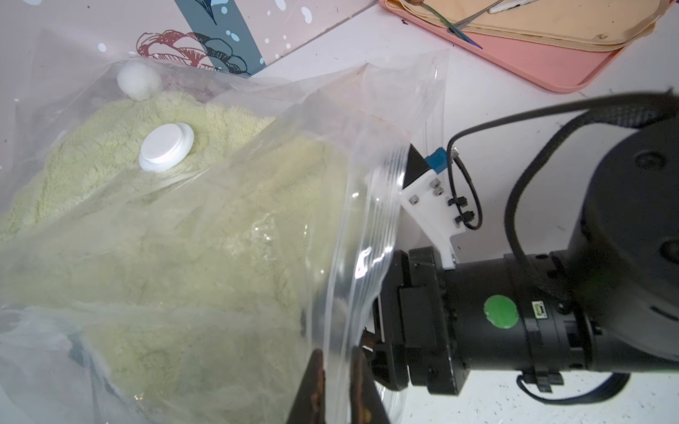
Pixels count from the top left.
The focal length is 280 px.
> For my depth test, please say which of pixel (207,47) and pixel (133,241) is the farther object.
Pixel (207,47) is deeper.
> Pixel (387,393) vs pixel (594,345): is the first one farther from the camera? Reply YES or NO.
YES
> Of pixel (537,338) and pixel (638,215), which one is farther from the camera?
Pixel (537,338) is deeper.
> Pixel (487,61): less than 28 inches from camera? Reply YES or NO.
YES
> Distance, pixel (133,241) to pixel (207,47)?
Close to 16 inches.
